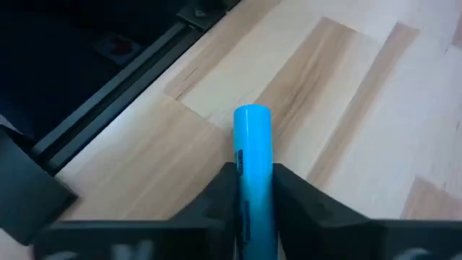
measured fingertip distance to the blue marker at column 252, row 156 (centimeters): 1.7
